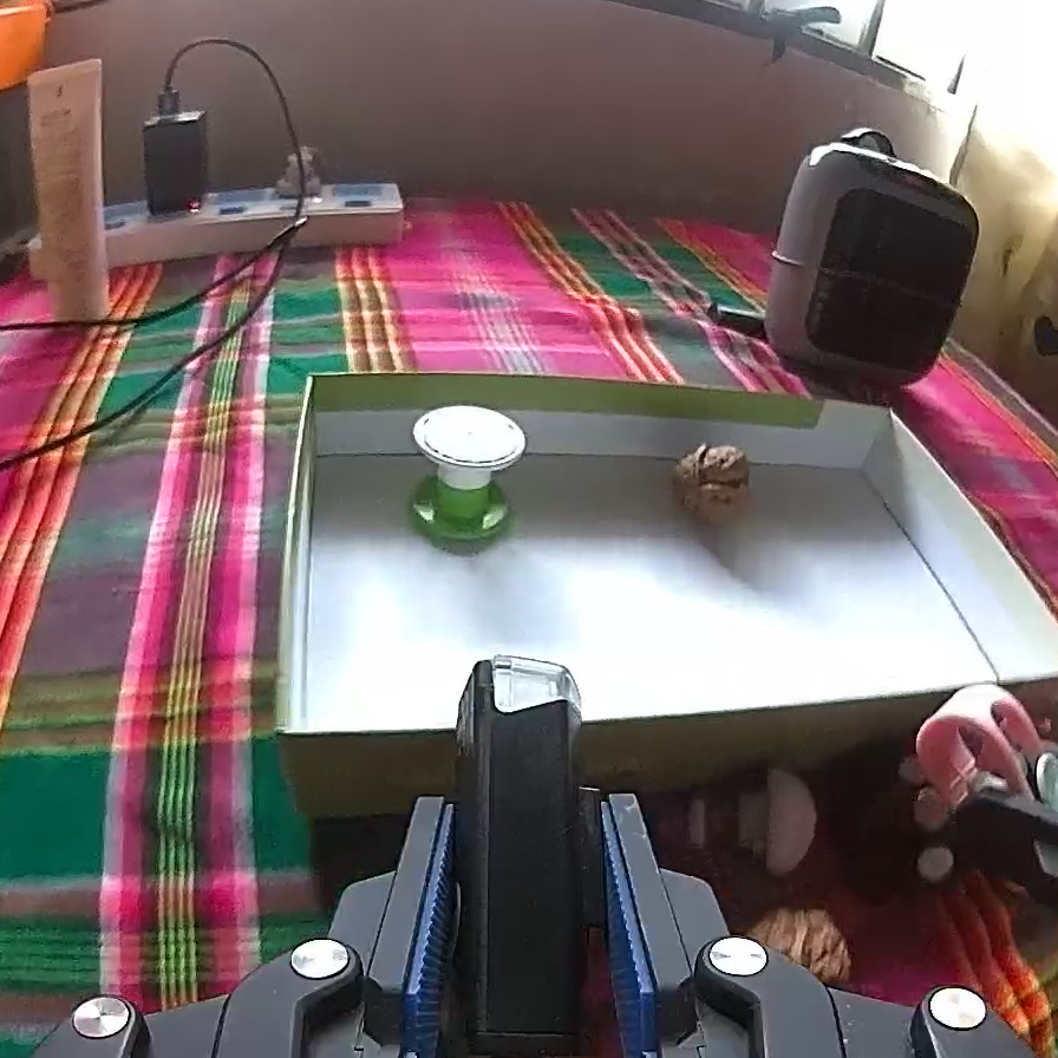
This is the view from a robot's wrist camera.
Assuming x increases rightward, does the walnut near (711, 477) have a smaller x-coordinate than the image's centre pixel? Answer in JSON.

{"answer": "no"}

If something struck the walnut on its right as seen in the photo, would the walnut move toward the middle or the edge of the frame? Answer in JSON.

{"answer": "the middle"}

